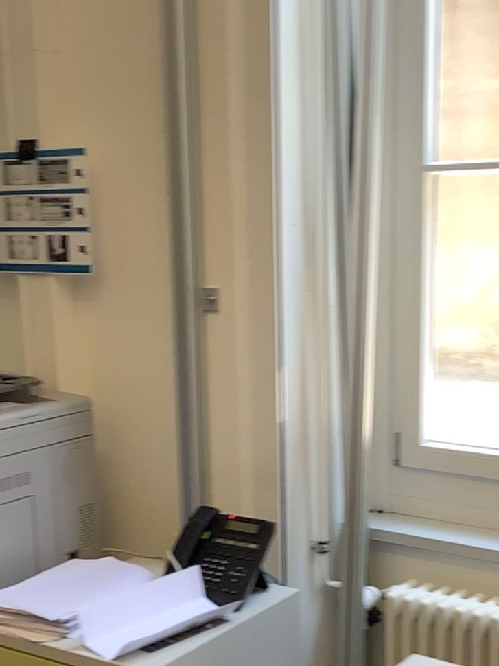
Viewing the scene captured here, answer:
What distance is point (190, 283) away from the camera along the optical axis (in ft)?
8.36

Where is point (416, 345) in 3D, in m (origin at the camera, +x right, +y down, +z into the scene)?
(0.43, 0.03, 2.77)

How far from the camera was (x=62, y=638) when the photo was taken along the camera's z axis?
211cm

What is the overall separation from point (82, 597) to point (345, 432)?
73cm

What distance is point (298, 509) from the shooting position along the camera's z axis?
2.56 metres

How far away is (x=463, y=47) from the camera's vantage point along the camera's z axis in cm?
311

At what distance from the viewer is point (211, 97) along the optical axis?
7.99 feet

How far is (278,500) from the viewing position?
2.54 metres

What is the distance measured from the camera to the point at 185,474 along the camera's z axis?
2.66 meters

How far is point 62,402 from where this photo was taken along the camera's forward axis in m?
2.65

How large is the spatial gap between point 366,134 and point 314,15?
0.95 ft

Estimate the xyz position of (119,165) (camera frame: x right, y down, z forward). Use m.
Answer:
(-0.31, -0.40, 2.65)

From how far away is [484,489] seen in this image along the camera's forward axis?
279 cm

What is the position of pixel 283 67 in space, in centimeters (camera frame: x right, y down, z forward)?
(8, -59, 250)
